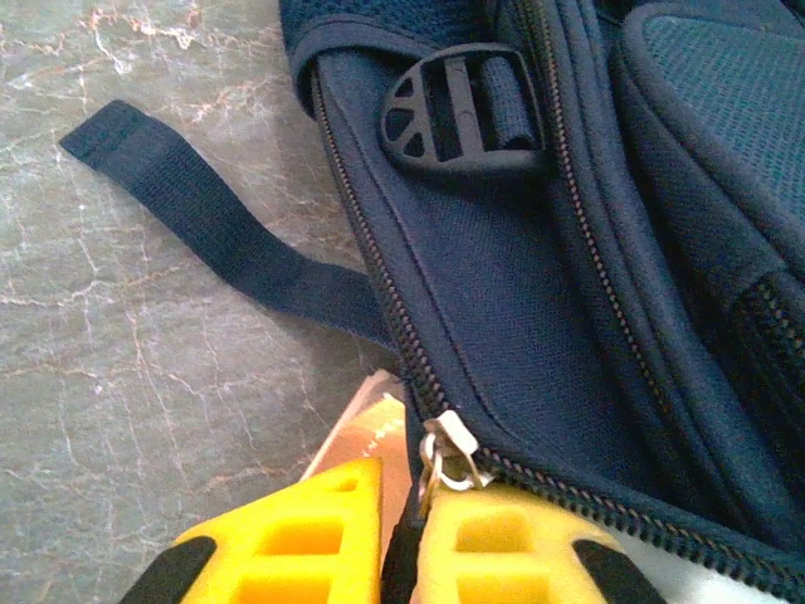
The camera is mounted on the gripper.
Query: my fingertips and the zip at (761, 573), less than 8 cm apart? True or false?
Result: True
Query: how far left or right do the fingers have to go to be in line with the bag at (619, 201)
No need to be exact.
Result: For the bag: 4 cm right.
Query: Which way is the dark strap at (121, 144), left or right of the gripper jaws?
Result: From what I can see, left.
Query: What is the vertical displacement of the bag from the gripper axis in the gripper's frame? No need to be exact.
Result: Jog 5 cm up.
